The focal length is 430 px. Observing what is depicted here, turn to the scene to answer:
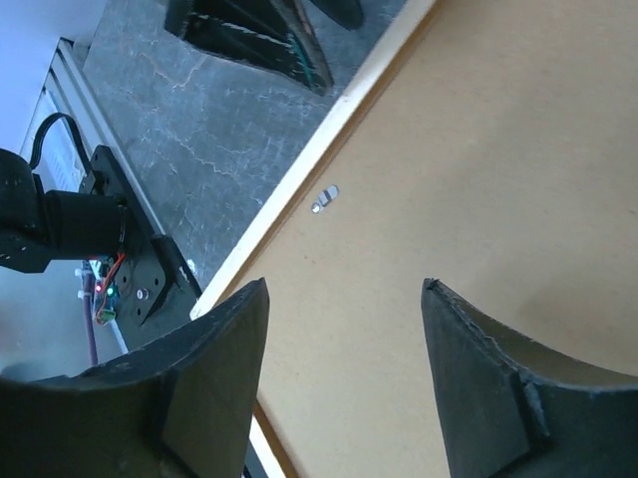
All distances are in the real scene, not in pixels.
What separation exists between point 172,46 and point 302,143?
20.0cm

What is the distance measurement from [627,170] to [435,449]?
0.156 m

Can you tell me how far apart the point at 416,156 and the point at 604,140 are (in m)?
0.086

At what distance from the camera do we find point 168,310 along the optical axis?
38.3 centimetres

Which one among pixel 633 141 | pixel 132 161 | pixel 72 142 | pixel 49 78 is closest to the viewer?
pixel 633 141

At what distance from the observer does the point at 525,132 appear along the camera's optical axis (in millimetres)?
190

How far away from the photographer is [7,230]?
0.334 meters

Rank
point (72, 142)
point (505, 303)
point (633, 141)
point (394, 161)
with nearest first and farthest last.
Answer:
point (633, 141) < point (505, 303) < point (394, 161) < point (72, 142)

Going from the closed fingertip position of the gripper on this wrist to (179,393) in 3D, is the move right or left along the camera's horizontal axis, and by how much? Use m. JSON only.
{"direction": "left", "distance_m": 0.032}

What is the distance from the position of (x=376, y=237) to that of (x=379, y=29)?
126 mm

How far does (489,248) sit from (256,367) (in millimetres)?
126

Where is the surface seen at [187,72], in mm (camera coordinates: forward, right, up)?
(385, -114, 146)

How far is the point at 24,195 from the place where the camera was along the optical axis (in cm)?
34.6

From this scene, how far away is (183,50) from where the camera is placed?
15.41 inches

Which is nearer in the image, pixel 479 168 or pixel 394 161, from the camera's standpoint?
pixel 479 168

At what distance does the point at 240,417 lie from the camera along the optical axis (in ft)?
0.363

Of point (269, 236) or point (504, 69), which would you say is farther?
point (269, 236)

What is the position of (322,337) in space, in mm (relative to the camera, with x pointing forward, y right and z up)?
(259, 3, -59)

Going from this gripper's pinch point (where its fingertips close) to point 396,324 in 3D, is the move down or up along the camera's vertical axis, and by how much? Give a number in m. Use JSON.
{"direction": "down", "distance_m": 0.028}

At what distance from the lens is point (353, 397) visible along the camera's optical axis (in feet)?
0.793

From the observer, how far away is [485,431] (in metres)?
0.079

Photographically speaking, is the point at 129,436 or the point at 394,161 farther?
the point at 394,161

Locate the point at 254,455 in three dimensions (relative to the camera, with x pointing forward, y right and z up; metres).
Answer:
(0.301, -0.044, -0.151)

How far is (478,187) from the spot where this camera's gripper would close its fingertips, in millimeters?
96

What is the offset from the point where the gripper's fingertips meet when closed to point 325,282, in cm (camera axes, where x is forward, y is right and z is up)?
(11.0, -0.5, -0.9)

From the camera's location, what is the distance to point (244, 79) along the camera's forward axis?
33.5 cm

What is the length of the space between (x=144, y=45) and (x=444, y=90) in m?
0.347
